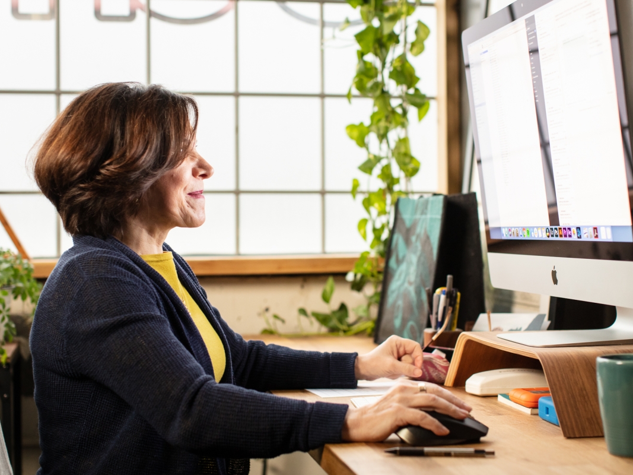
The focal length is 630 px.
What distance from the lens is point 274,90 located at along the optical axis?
2.52m

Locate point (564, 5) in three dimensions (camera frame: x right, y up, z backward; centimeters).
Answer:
(43, 40, -109)

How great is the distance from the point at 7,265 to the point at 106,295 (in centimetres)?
115

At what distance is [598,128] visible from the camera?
1029 millimetres

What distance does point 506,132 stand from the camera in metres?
1.33

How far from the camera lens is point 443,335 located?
60.3 inches

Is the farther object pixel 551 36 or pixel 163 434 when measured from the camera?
pixel 551 36

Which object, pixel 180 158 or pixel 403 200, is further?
pixel 403 200

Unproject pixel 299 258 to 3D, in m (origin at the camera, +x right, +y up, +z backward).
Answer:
(-0.06, -0.08, -2.38)

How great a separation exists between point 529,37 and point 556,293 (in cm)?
49

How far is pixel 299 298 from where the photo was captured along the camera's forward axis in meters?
2.40

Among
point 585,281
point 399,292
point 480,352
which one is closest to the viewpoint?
point 585,281

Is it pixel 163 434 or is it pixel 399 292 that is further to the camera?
pixel 399 292

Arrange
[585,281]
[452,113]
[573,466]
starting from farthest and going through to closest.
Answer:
[452,113] → [585,281] → [573,466]

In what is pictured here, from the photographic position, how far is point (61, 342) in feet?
3.34

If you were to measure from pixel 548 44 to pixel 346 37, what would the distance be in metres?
1.52

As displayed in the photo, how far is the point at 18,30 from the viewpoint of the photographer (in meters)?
2.39

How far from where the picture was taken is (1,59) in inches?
93.9

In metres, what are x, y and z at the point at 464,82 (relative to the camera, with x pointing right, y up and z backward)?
(0.58, 0.61, -2.48)

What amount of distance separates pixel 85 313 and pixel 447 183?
5.79 ft

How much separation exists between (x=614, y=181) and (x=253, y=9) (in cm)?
185

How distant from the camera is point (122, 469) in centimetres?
101

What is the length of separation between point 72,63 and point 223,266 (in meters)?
0.98
